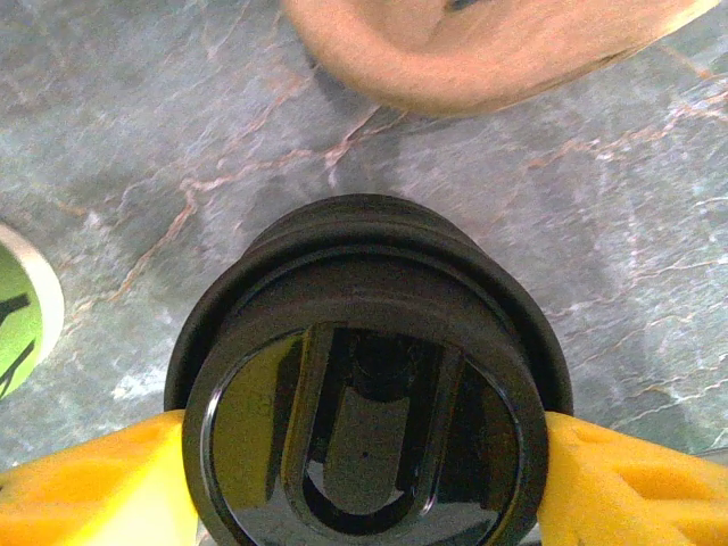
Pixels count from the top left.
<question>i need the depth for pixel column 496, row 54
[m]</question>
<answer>0.091 m</answer>
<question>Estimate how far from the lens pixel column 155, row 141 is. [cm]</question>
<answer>14.3 cm</answer>
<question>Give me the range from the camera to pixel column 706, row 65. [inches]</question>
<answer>5.6 in</answer>
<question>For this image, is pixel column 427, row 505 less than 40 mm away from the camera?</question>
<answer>No</answer>
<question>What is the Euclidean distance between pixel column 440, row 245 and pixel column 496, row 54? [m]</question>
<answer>0.041 m</answer>
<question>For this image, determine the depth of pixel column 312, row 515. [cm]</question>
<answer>8.7 cm</answer>
